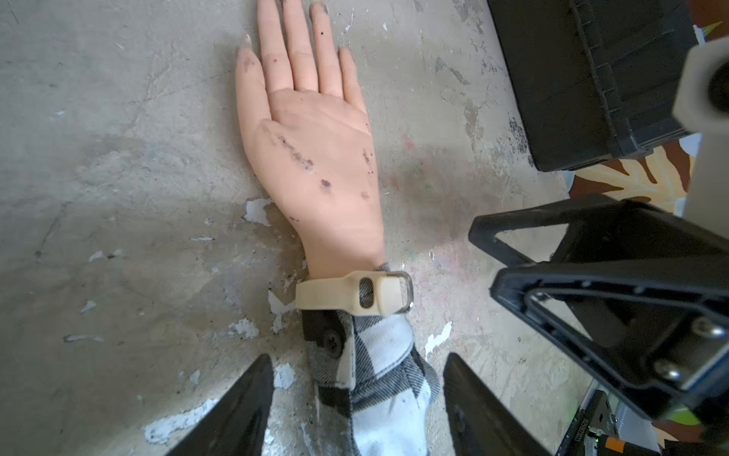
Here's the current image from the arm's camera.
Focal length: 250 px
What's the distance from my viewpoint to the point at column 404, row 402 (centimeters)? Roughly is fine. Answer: Approximately 12 centimeters.
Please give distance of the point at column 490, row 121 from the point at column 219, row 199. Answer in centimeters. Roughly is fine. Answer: Approximately 37 centimeters.
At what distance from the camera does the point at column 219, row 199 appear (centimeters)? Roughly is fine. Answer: Approximately 15 centimeters.
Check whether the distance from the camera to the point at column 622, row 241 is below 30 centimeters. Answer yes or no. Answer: Yes.
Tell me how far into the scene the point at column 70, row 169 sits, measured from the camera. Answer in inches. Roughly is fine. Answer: Approximately 5 inches.
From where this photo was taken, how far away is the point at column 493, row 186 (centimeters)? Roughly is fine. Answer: Approximately 33 centimeters.
